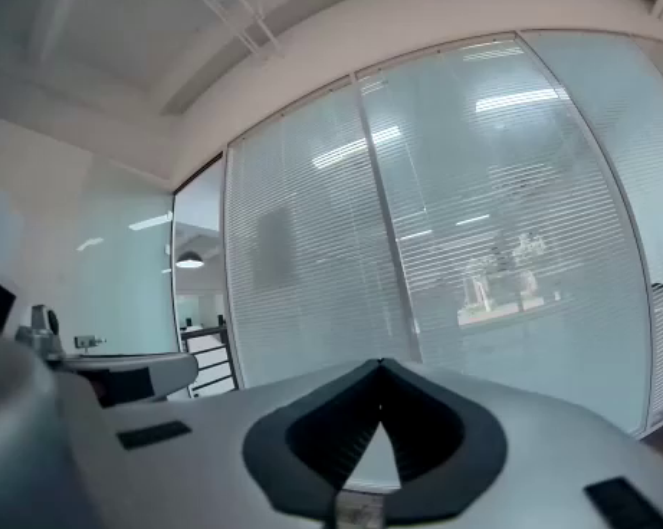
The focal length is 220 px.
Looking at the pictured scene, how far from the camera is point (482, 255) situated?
765mm

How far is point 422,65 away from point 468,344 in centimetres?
157.0

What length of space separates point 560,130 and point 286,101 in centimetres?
176.5

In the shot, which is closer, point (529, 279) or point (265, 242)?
point (529, 279)

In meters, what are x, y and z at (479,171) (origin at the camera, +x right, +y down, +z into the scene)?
(0.651, -0.424, 0.781)

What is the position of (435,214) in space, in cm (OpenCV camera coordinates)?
(45.4, -22.3, 87.4)

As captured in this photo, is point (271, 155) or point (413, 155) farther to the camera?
point (271, 155)

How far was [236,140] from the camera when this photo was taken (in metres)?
1.65

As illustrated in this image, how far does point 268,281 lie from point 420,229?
919 mm

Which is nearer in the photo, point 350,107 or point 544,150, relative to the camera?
point 544,150

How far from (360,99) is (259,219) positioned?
0.97m

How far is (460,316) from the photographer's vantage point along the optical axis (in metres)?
0.80

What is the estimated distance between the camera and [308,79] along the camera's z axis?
4.468 feet

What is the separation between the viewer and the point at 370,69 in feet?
3.62

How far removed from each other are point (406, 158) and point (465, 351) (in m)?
0.94

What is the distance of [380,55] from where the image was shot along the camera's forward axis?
1084 millimetres

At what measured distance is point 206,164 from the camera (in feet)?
6.17

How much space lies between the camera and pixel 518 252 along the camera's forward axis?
0.69m

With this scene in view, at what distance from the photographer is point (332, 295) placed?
110.2 centimetres

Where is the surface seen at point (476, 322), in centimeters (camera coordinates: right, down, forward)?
(59.3, 25.3, 76.1)

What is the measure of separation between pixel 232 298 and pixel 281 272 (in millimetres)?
483
